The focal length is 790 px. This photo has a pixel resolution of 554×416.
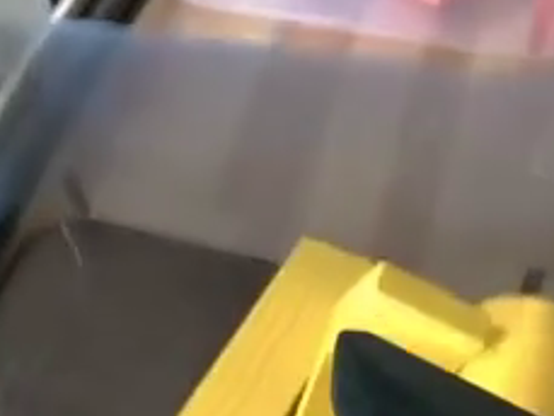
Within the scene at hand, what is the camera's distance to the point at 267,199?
238 millimetres

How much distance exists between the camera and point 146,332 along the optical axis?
23.9cm

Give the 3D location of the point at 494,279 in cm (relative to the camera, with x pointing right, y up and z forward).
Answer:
(5.8, -2.0, 23.3)

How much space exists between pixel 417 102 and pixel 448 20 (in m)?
0.126

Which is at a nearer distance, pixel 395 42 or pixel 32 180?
pixel 32 180

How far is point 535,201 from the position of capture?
203 mm

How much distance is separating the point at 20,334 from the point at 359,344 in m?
0.165

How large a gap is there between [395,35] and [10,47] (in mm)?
158

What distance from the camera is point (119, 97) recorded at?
227 millimetres

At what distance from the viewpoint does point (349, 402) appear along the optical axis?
10.5 cm

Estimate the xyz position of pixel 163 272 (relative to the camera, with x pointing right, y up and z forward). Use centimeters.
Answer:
(-3.7, -2.1, 25.3)

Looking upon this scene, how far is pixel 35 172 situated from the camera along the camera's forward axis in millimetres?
261

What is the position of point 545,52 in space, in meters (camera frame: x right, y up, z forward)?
(0.092, 0.055, 0.305)

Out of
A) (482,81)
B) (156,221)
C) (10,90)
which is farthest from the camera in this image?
(156,221)

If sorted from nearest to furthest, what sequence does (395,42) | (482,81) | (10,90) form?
(482,81) < (10,90) < (395,42)

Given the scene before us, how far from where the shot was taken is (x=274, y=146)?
221 millimetres

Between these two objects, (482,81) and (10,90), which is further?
(10,90)

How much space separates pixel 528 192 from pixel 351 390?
112 mm

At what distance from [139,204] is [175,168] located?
25mm

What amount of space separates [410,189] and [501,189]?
0.022m

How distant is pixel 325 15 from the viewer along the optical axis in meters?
0.327

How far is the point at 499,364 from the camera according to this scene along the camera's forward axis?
195 millimetres
